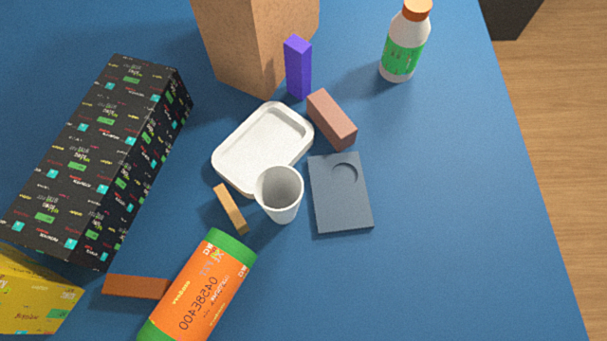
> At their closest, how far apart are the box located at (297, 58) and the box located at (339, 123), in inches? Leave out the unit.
0.7
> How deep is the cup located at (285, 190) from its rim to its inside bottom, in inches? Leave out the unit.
2.7
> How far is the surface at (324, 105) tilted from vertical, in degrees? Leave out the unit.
90
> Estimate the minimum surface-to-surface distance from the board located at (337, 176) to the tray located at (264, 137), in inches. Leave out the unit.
0.3
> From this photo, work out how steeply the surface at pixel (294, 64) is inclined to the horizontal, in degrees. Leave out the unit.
90
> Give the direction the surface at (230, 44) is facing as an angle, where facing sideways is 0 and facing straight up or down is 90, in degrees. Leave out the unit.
0
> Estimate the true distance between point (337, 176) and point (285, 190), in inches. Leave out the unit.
2.6
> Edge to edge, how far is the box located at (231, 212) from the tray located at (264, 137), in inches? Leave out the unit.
0.3
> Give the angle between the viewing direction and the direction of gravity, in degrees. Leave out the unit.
25
